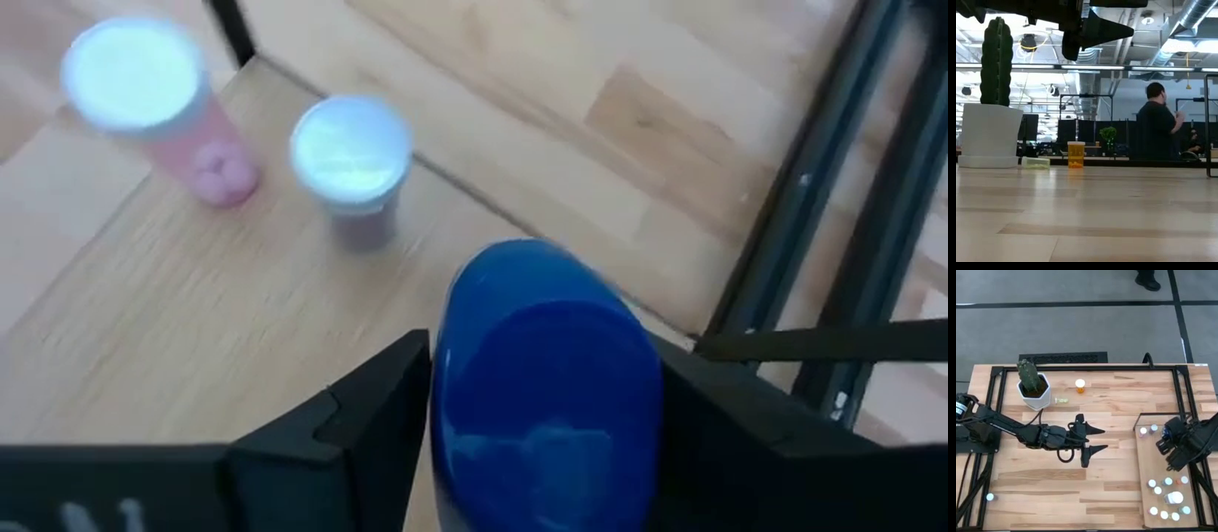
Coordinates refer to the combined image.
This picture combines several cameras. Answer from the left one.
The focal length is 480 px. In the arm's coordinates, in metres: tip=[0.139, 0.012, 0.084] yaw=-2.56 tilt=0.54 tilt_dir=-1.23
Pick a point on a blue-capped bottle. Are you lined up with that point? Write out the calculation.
Blue-capped bottle: at (547, 387)
Where the gripper would land: (528, 350)
Offset right in the image ~ -0.006 m (measured parallel to the ground, though from here the point appears right of the landing spot)
Offset up in the image ~ -0.006 m
Image right, in the arm's axes = (cos(yaw), sin(yaw)) = (cos(-2.56), sin(-2.56)) = (-0.836, -0.549)
Image up, in the arm's axes = (-sin(yaw), cos(yaw)) = (0.549, -0.836)
Move = offset right * image right + offset up * image up = -0.006 * (-0.836, -0.549) + (-0.006) * (0.549, -0.836) = (0.002, 0.008) m
New position = tip + move = (0.139, 0.012) + (0.002, 0.008) = (0.141, 0.020) m
Length of the move = sqrt(0.002**2 + 0.008**2) = 0.008 m
Lined up (within 0.02 m)? 0.008 < 0.02, so yes
